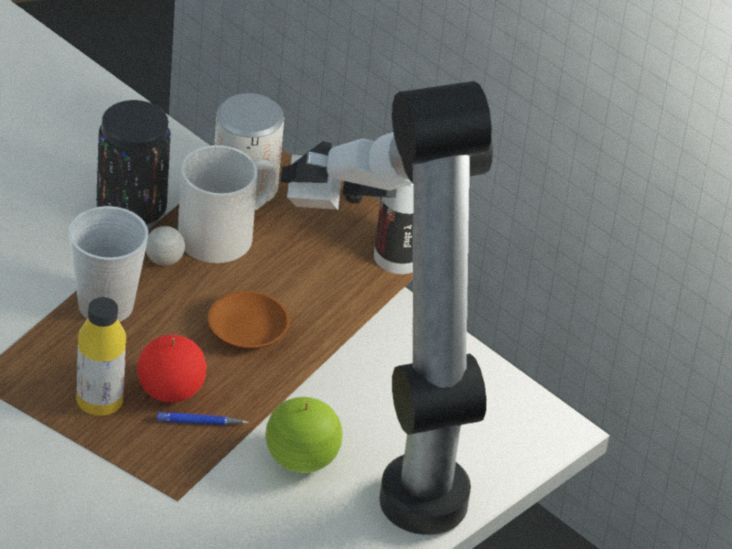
In camera coordinates, the mug at pixel (220, 202) has a depth of 3.37 meters.
The z-distance from the camera to the jar at pixel (134, 159) is 3.38 meters.
The depth of the cup at pixel (108, 256) is 3.35 meters.
Looking at pixel (584, 300) and pixel (458, 457), the camera sits closer to pixel (458, 457).
Seen from the camera, the bottle at pixel (101, 359) lies at a depth of 3.18 meters.
